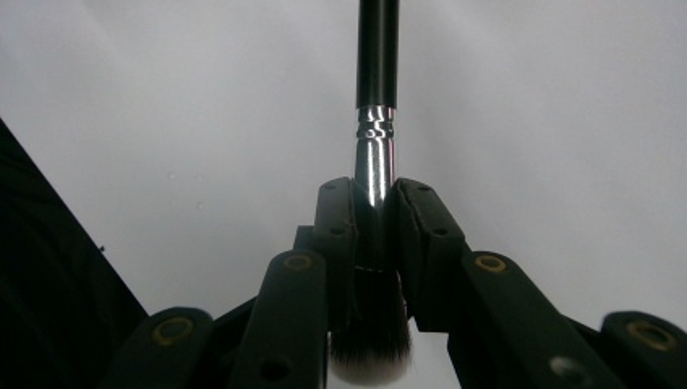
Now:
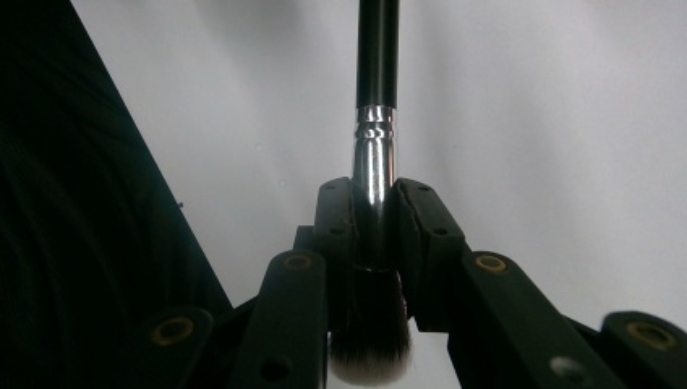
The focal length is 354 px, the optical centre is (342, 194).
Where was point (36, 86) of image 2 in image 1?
out of view
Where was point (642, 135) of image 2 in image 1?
[526, 93]
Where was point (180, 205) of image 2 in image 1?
[102, 249]
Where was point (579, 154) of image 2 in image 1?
[475, 121]
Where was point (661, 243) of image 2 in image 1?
[574, 190]
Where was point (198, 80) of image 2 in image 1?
[101, 122]
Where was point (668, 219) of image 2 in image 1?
[573, 165]
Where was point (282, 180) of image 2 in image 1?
[199, 203]
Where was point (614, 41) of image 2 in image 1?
[478, 16]
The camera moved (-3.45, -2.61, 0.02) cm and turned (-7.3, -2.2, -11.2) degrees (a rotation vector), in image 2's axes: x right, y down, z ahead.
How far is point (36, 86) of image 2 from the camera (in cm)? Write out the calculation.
In image 1: out of view, so can't triangulate
Estimated depth ~ 24.1 cm
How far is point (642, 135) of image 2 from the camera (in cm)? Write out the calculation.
In image 1: (526, 93)
Lens distortion: small
Without the rotation = (526, 93) rotated by (7.3, 2.2, 11.2) degrees = (573, 82)
Disparity in x = 573 - 642 = -69 px
Pixels from centre = 573 - 342 = 231 px
Depth = (focal length * move right - pixels from centre * move ahead) / disparity = (354 * (-3.45) - 231 * 0.02) / (-69) = (-1221.3 - 4.62) / (-69) = -1225.92 / (-69) = 17.8 cm
